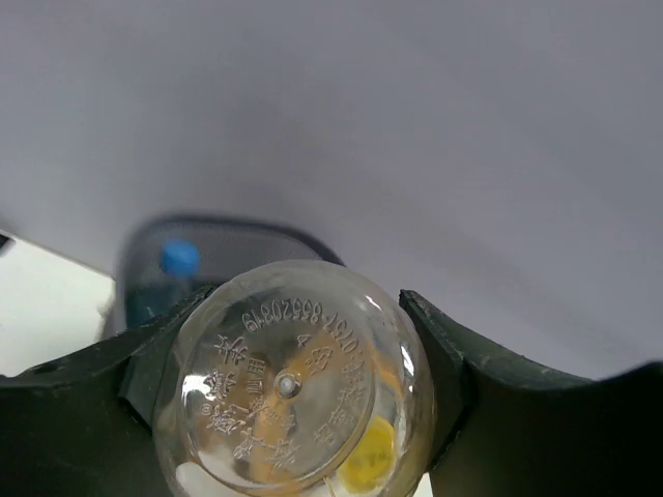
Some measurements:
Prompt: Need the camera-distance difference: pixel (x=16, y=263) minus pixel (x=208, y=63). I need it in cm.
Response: Roughly 14.5 cm farther from the camera.

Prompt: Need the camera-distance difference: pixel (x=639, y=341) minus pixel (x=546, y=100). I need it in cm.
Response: Roughly 24.6 cm farther from the camera.

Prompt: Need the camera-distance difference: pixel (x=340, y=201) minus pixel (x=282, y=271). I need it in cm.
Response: Roughly 39.2 cm farther from the camera.

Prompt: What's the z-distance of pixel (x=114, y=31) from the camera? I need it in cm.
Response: The camera is 38.3 cm from pixel (x=114, y=31).

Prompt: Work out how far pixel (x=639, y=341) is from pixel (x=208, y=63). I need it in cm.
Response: 75.4 cm or so.

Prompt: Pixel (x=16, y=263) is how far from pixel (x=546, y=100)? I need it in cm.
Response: Looks like 67.7 cm.

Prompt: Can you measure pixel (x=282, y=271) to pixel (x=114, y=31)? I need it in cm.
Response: Close to 39.6 cm.

